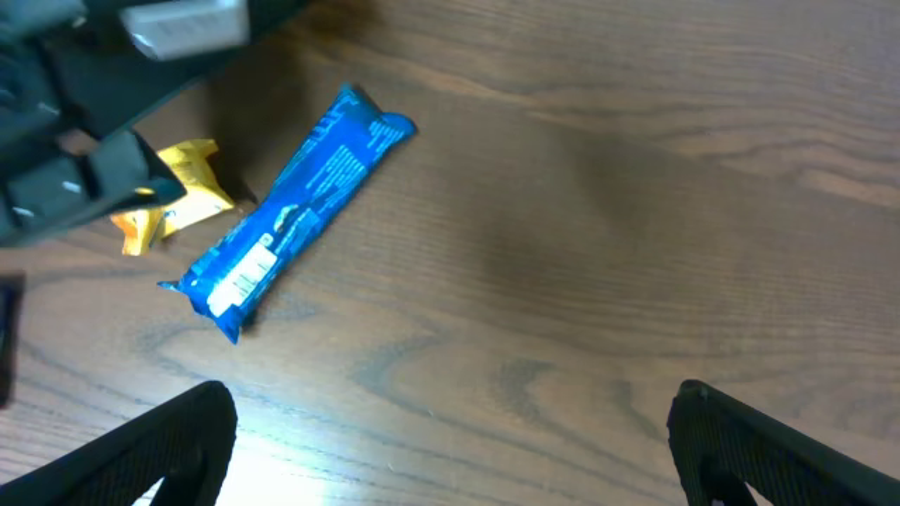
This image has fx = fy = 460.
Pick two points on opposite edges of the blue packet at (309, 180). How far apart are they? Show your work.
True size ≈ 17.3 cm
Edge pixels: (197, 313), (373, 105)
Size in the image = √((373 - 197)² + (313 - 105)²) = 272 px
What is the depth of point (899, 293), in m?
0.346
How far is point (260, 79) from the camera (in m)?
0.338
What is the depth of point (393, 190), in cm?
32.7
